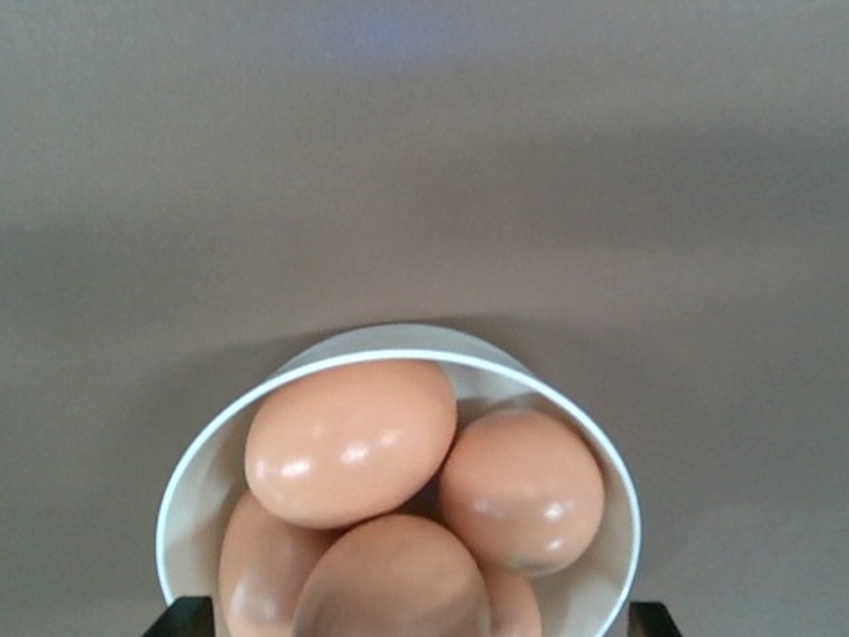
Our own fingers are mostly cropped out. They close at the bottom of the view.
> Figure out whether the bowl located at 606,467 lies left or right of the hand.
right
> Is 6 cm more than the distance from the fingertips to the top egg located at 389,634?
yes
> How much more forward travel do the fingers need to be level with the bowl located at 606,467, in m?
approximately 0.013 m
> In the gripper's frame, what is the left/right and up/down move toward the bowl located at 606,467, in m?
right 0.044 m; up 0.032 m
